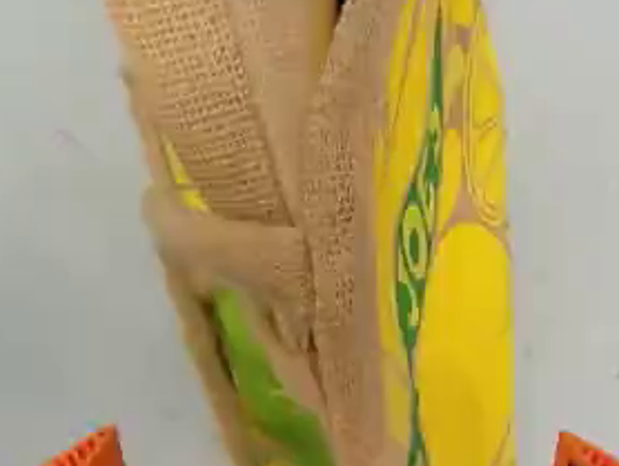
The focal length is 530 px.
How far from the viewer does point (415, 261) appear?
20.7 cm

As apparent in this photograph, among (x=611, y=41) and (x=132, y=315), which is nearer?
(x=611, y=41)

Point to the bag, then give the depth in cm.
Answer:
[464, 308], 26.8 cm

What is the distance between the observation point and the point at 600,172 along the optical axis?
1.236 feet

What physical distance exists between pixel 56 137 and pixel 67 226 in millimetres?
62

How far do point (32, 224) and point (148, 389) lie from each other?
0.150 metres

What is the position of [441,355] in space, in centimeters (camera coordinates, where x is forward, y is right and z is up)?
(24.1, 6.2, -5.8)

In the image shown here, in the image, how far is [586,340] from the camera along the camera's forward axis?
39.6 cm

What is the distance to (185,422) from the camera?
427 millimetres

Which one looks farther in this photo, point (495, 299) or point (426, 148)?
point (495, 299)

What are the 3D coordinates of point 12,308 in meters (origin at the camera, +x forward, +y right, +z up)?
(0.419, -0.230, -0.060)

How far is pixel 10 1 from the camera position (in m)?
0.383

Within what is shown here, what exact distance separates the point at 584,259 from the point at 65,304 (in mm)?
395

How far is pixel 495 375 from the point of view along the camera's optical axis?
1.062 ft

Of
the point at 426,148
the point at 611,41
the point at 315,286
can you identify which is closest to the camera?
the point at 315,286

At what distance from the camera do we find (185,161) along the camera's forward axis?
0.125 meters

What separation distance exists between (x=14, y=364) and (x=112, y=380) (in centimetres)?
7.9

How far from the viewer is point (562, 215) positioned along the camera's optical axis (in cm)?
38.3
